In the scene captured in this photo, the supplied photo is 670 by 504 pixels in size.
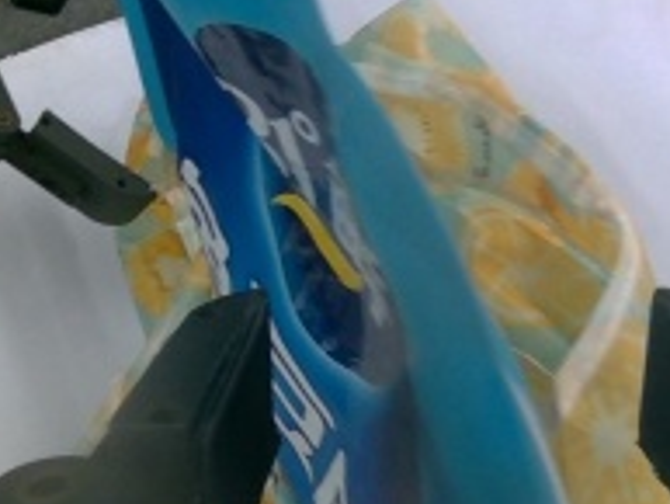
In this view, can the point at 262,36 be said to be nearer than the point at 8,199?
Yes

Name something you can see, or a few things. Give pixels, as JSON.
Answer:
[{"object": "pouch", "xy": [352, 283]}]

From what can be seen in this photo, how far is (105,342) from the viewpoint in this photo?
34.6cm

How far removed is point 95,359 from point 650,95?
0.290 metres

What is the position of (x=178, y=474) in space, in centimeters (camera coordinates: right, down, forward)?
(-1.4, 2.0, 6.8)

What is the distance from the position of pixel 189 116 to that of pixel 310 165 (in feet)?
0.175

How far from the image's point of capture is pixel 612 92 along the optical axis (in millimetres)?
367

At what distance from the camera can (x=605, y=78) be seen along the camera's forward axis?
37.2 cm

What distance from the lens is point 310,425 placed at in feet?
0.499

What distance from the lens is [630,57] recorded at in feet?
1.233

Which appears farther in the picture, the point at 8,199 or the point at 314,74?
the point at 8,199

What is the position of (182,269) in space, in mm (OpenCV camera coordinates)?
(-63, 8, 321)

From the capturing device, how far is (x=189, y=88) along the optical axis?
0.524 ft

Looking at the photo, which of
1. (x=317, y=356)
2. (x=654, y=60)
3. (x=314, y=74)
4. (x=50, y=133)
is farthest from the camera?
(x=654, y=60)

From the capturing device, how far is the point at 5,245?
0.379 metres

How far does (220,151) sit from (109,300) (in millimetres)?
214

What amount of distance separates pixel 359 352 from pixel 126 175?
16.0 cm

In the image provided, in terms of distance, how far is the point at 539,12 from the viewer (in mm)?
398
